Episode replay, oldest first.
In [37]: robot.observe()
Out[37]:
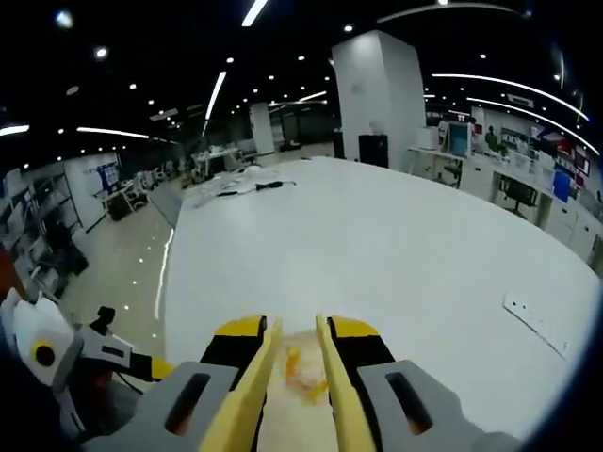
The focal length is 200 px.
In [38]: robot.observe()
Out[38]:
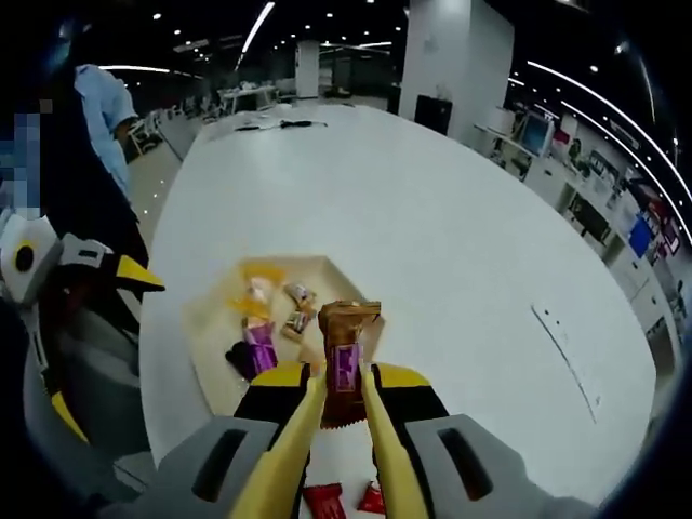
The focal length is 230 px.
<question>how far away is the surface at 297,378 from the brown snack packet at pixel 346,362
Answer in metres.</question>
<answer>0.04 m</answer>
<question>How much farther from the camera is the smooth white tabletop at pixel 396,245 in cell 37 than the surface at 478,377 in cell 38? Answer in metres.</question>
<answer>0.23 m</answer>
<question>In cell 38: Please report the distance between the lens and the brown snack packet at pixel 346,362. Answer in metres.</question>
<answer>0.12 m</answer>
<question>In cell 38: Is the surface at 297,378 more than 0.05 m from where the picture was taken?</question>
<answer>yes</answer>
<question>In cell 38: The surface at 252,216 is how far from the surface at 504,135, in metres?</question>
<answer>2.58 m</answer>
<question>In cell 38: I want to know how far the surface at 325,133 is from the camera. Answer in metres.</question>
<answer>0.78 m</answer>
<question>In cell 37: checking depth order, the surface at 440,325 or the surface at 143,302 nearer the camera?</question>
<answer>the surface at 440,325</answer>
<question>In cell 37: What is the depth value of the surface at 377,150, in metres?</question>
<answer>2.32 m</answer>
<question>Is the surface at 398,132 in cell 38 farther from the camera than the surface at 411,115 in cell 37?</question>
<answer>no</answer>
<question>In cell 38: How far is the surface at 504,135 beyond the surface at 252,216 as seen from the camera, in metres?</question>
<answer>1.26 m</answer>
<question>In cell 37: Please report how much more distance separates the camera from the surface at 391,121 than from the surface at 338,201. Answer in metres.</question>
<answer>1.36 m</answer>
